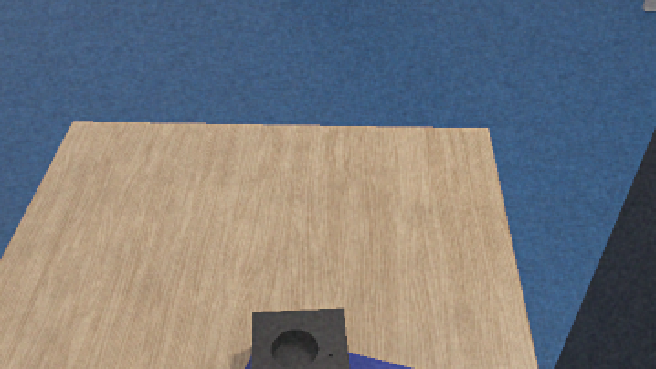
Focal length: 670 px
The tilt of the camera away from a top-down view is 49°.
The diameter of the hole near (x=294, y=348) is 0.046 meters.
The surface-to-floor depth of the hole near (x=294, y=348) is 0.018 meters.
